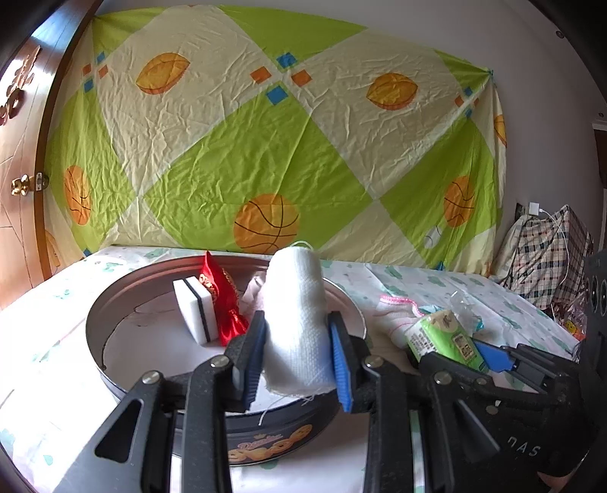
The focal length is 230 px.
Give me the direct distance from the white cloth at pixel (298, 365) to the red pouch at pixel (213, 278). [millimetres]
around 182 millimetres

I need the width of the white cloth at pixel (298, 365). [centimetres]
around 2.9 centimetres

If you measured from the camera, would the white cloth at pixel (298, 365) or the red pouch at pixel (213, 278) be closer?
the white cloth

